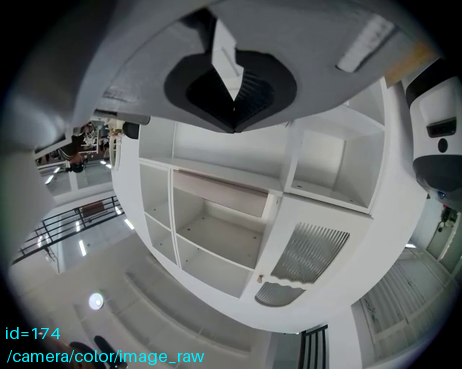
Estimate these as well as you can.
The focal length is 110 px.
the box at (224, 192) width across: 65 mm.
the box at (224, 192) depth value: 298 mm.
